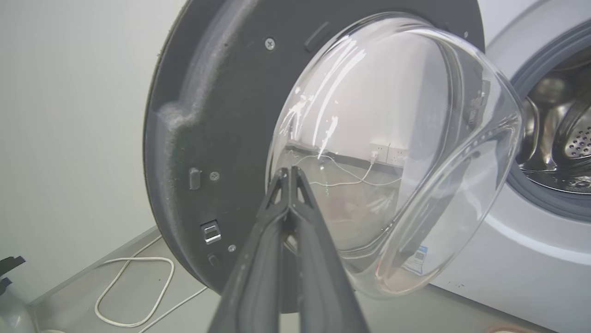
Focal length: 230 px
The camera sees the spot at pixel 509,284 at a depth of 18.7 in.
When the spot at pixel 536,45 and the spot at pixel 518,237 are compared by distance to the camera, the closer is the spot at pixel 536,45.
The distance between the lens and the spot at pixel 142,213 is 32.9 in.
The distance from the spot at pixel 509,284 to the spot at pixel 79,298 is 46.1 in.
